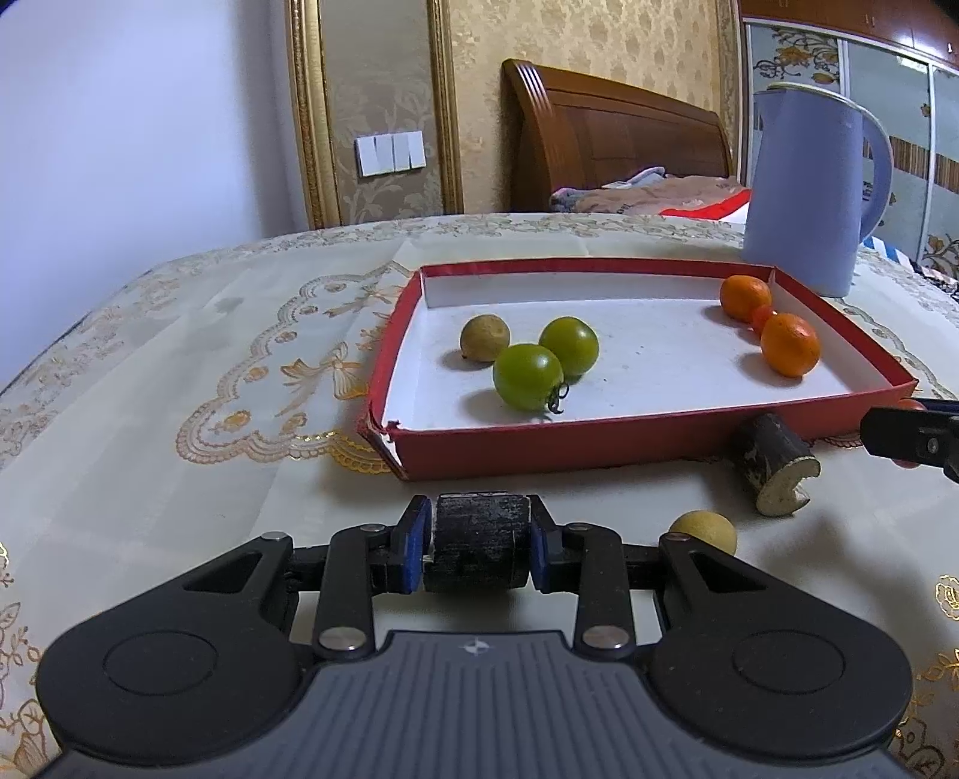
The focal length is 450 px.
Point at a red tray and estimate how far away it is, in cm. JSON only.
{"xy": [677, 374], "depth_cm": 25.2}
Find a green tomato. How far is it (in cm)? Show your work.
Pixel: (570, 339)
Edges: (552, 320), (591, 367)
Apparent size = √((591 − 552)² + (367 − 320)²) = 61 px
True size ≈ 3.3 cm
Depth = focal length × true size / apparent size = 450 × 3.3 / 61 = 24.3 cm
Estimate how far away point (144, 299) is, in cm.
46.9
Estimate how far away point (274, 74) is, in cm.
68.6
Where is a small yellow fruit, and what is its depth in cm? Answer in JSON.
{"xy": [707, 525], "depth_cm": 13.8}
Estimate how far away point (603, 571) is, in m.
0.081
